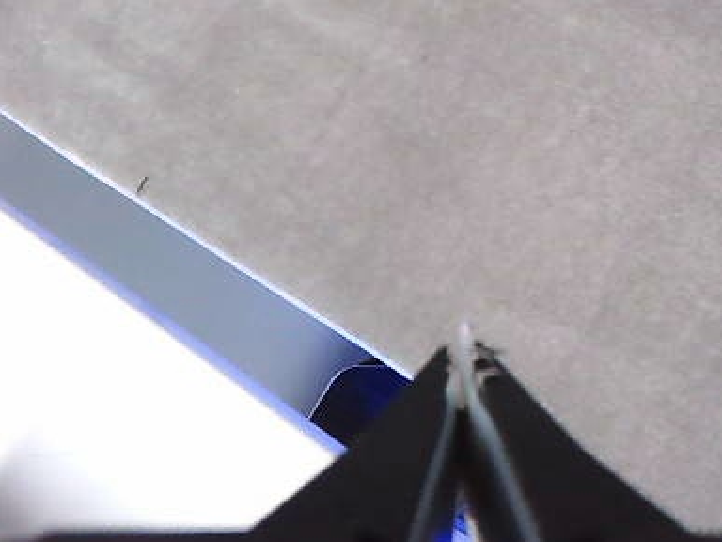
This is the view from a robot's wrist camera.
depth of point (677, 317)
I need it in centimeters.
30.7
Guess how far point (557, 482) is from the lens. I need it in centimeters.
8.9
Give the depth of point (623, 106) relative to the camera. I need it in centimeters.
32.8
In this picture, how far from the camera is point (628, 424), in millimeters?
309
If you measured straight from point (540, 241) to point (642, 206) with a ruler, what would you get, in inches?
1.7
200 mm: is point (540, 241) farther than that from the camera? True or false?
true
